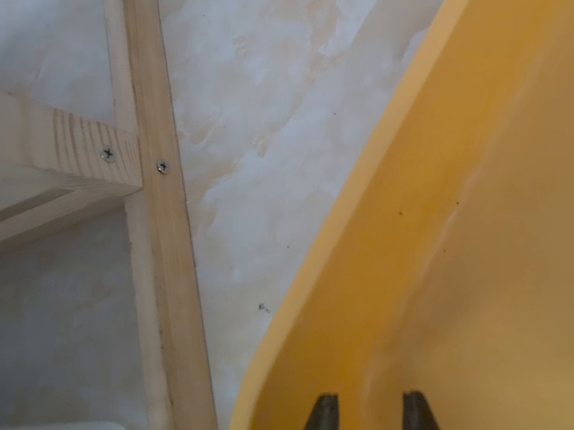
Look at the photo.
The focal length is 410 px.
**Question:** I'd like the distance from the camera to point column 320, row 8.
**Answer:** In this image, the depth of point column 320, row 8 is roughly 17.9 centimetres.

**Question:** Estimate the real-world distance between point column 152, row 401 and point column 467, row 323.
**Answer:** The straight-line distance between point column 152, row 401 and point column 467, row 323 is 12.2 centimetres.

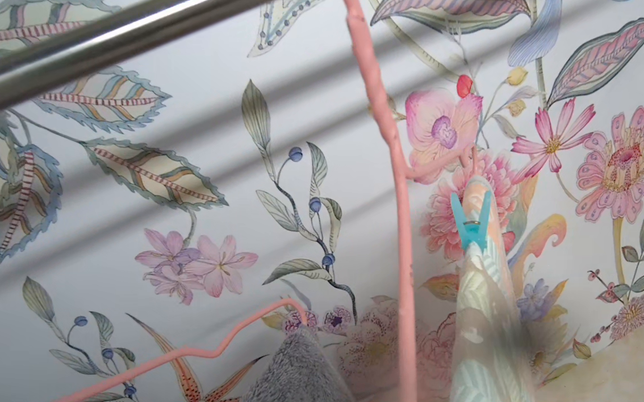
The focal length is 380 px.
**Question:** I'd like the distance from the camera to point column 133, row 224.
**Answer:** In this image, the depth of point column 133, row 224 is roughly 35.0 centimetres.

**Question:** Estimate the real-world distance between point column 137, row 118 and point column 584, row 104.
**Answer:** The straight-line distance between point column 137, row 118 and point column 584, row 104 is 43.4 centimetres.

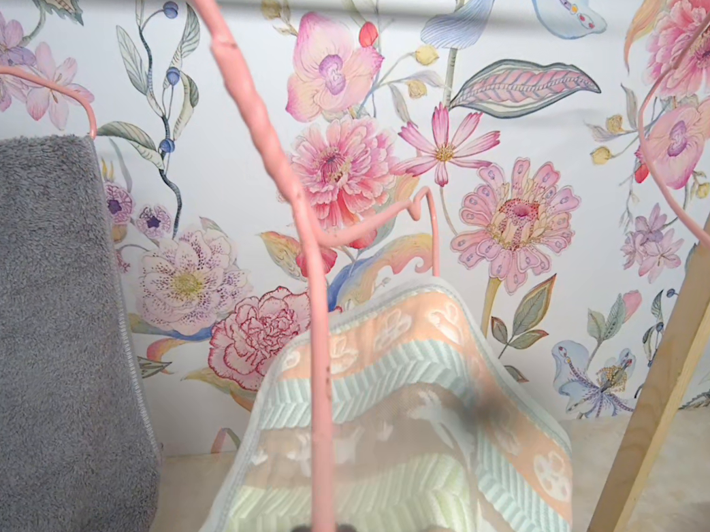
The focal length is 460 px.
**Question:** I'd like the distance from the camera to point column 79, row 345.
**Answer:** In this image, the depth of point column 79, row 345 is roughly 30.7 centimetres.

**Question:** Estimate the real-world distance between point column 344, row 62 and point column 79, row 345.
**Answer:** The straight-line distance between point column 344, row 62 and point column 79, row 345 is 32.0 centimetres.

